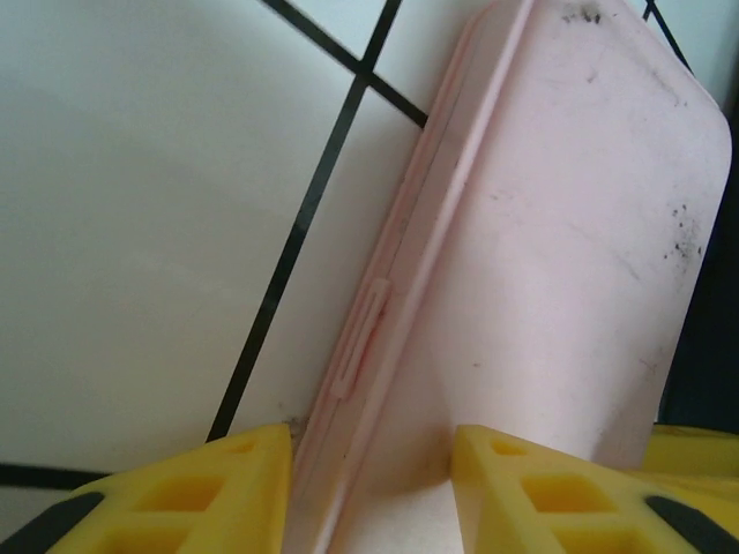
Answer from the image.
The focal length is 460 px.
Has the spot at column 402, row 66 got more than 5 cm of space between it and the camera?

Yes

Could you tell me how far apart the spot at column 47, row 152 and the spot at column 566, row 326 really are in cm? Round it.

Approximately 11 cm

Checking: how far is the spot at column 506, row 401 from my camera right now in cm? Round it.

Approximately 10 cm

